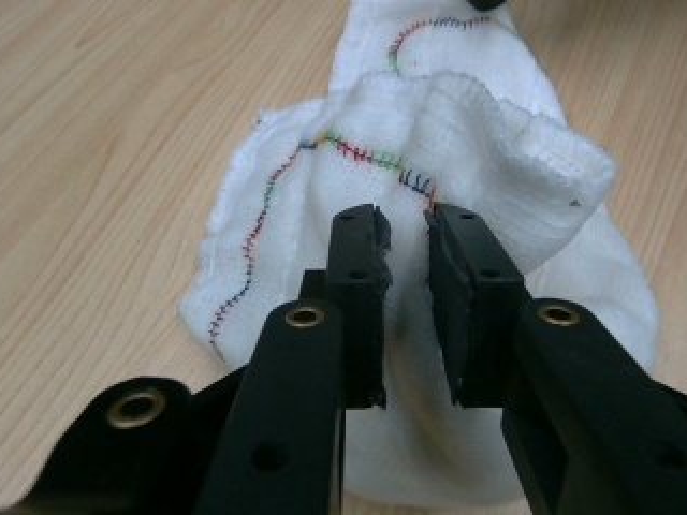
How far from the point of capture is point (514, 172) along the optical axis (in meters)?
0.10

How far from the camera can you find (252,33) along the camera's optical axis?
236 millimetres

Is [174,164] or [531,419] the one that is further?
[174,164]

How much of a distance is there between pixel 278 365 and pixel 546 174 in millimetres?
73

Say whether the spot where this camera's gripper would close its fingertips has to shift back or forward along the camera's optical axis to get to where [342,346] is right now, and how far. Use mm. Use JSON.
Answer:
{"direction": "back", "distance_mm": 42}

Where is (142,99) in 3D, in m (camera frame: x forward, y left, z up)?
(0.222, 0.094, 0.074)

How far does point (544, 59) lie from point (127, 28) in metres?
0.21

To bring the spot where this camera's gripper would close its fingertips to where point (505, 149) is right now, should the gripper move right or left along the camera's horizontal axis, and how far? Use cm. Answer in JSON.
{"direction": "right", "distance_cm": 2.0}

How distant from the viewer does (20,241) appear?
192mm

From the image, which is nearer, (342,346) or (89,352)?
(342,346)

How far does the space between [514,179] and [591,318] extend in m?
0.04

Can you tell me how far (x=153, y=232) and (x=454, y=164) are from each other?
12.5cm

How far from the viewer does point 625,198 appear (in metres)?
0.17

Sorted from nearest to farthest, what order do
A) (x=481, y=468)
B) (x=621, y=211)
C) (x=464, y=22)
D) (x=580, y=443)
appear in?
(x=580, y=443) → (x=481, y=468) → (x=621, y=211) → (x=464, y=22)

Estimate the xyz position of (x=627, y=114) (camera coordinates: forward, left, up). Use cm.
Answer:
(18.5, -11.8, 5.9)

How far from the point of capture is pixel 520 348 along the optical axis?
0.238 feet

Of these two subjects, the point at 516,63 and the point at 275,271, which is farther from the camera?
the point at 516,63

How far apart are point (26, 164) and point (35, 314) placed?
7.7cm

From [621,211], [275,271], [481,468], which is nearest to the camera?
[481,468]

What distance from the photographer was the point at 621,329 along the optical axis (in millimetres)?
113

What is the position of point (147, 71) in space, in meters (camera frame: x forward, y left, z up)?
(0.231, 0.096, 0.091)

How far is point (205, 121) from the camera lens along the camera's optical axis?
211 millimetres

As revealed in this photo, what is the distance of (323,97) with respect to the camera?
20.8cm

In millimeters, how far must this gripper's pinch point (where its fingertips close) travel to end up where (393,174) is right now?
29

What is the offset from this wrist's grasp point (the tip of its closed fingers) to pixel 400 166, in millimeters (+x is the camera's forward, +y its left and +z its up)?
(8, 2, 30)

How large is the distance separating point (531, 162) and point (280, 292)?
2.99 inches

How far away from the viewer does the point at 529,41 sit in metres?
0.21
